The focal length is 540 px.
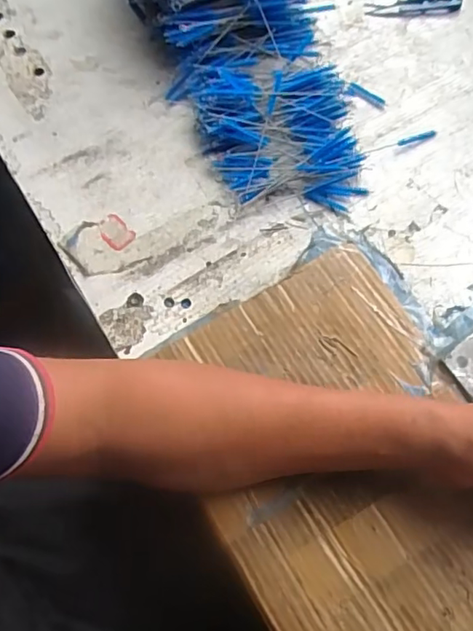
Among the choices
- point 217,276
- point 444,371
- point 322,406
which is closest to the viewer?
point 322,406

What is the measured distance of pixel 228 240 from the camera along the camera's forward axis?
49.2cm

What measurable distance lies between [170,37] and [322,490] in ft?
1.433

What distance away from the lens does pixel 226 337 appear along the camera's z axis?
1.489 ft

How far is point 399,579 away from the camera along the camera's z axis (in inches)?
14.15

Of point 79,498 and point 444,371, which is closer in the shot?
point 444,371

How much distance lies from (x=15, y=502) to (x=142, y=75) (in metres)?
0.421

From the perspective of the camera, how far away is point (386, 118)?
1.717 feet

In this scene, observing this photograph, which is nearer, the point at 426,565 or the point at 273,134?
the point at 426,565

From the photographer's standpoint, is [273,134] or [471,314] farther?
[273,134]

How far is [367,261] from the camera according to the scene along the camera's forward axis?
1.520ft

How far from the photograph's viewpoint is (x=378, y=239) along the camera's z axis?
1.552 feet

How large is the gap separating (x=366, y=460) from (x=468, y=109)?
14.79 inches

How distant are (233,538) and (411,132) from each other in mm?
402

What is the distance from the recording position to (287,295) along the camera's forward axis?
0.461 m

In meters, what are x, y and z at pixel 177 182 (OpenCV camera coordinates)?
(-0.047, -0.123, 0.525)

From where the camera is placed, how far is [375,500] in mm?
379

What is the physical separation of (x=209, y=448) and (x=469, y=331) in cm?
23.0

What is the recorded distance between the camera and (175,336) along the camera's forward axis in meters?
0.462

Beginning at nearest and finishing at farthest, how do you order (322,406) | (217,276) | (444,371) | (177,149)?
(322,406) → (444,371) → (217,276) → (177,149)

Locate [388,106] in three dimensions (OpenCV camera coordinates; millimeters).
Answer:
(158, -207, 529)

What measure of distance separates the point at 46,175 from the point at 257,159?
7.95 inches

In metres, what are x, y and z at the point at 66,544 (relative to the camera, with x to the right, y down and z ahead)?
(-0.137, 0.197, 0.484)
